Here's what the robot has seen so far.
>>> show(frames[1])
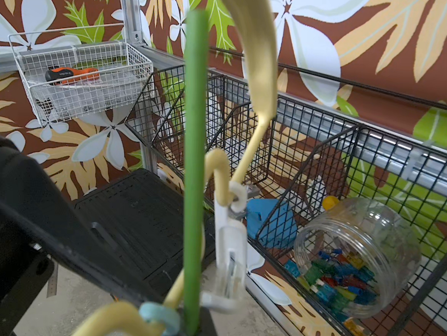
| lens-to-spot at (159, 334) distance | 7 centimetres |
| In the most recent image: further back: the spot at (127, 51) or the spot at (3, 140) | The spot at (127, 51) |
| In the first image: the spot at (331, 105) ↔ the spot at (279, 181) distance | 15 centimetres |
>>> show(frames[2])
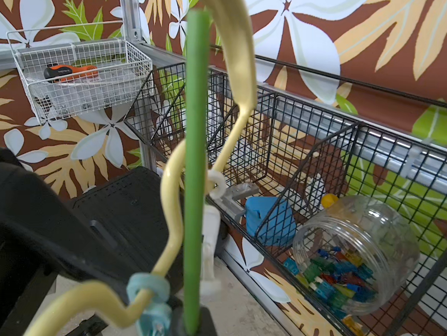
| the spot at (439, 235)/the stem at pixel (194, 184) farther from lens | The spot at (439, 235) |
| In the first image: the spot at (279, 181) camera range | 45 centimetres |
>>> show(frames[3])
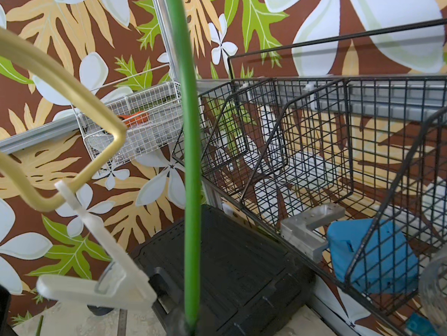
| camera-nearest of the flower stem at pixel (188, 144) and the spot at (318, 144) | The flower stem at pixel (188, 144) |
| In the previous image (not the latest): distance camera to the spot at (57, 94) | 50 centimetres |
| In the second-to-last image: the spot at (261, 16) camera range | 38 centimetres |
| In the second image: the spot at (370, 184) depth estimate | 33 centimetres |
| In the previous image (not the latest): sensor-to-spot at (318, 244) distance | 29 centimetres |
